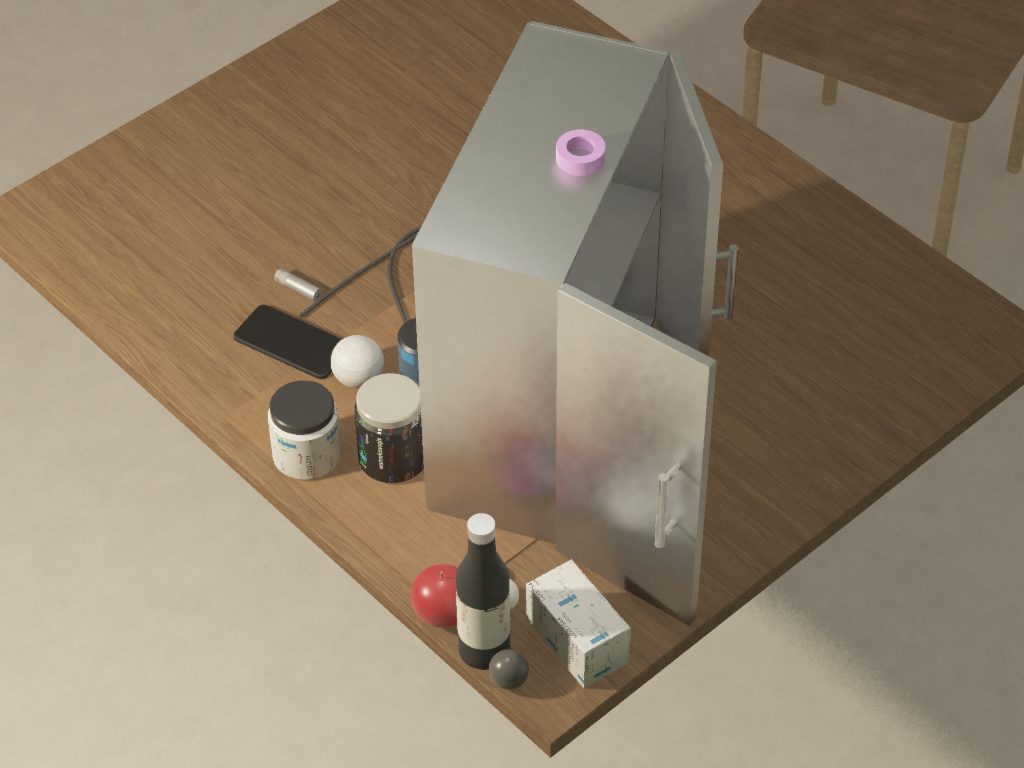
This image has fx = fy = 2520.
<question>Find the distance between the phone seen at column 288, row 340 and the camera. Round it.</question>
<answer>322 cm.</answer>
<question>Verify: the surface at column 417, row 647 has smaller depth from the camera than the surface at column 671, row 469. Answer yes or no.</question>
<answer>No.</answer>
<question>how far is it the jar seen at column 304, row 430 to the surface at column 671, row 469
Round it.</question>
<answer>51 cm.</answer>
